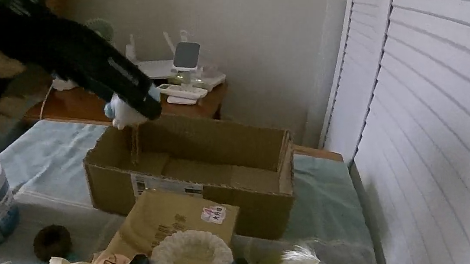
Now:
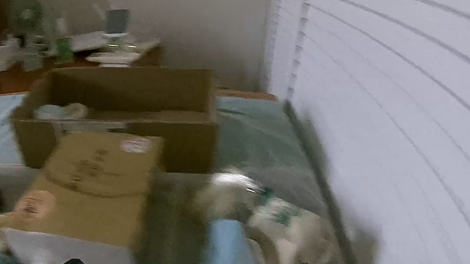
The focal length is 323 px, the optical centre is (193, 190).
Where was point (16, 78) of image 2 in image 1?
[82, 101]
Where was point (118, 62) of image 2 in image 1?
[186, 97]
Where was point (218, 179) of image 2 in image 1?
[289, 257]
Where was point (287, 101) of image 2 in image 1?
[352, 163]
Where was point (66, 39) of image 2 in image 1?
[134, 66]
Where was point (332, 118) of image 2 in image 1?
[398, 195]
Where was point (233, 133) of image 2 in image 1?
[301, 198]
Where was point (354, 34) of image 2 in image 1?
[429, 115]
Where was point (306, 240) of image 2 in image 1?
out of view
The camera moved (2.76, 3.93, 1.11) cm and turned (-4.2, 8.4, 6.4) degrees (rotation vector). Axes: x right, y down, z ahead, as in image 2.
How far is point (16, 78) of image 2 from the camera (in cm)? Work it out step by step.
Match in image 1: (82, 101)
Lens distortion: too large to triangulate
Estimated depth ≈ 72.9 cm
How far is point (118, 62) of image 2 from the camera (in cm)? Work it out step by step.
Match in image 1: (186, 97)
Lens distortion: too large to triangulate
Estimated depth ≈ 74.9 cm
